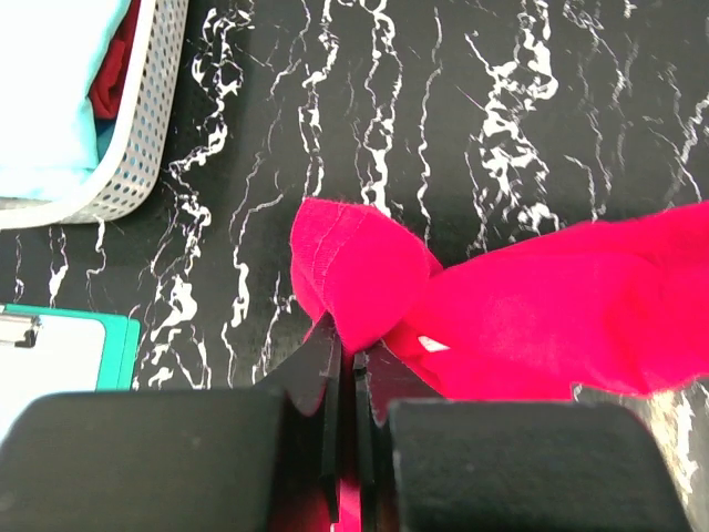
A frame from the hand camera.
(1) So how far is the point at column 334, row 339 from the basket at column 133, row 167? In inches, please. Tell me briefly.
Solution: 11.6 inches or so.
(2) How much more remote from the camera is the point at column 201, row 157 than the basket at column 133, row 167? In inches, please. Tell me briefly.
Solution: The point at column 201, row 157 is farther by 2.1 inches.
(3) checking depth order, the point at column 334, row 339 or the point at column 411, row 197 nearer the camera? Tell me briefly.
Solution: Looks like the point at column 334, row 339.
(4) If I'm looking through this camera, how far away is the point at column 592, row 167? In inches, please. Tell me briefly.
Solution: Maybe 13.5 inches.
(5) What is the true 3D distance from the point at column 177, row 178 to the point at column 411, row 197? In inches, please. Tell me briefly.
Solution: About 8.3 inches.
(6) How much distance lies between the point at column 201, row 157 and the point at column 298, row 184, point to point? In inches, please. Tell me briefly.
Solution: They're about 3.8 inches apart.
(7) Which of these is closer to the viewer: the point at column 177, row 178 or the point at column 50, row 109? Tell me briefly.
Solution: The point at column 50, row 109 is closest.
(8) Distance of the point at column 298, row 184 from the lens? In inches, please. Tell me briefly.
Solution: Somewhere near 14.7 inches.
